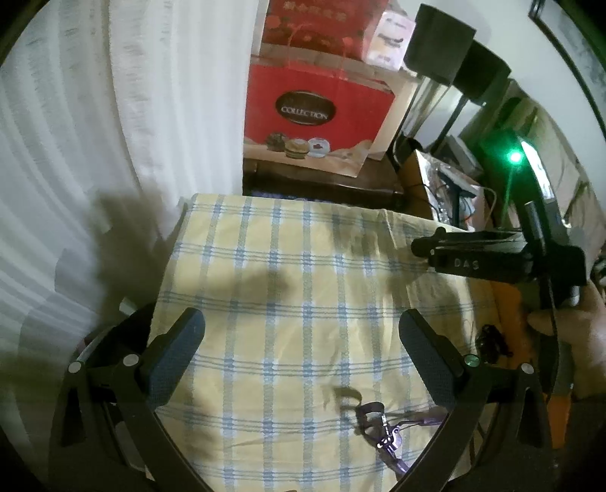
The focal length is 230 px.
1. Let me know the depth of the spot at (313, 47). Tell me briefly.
13.6 inches or so.
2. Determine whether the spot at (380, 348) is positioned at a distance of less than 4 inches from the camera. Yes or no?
No
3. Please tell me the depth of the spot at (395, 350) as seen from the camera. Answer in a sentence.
I'd say 6.9 inches.
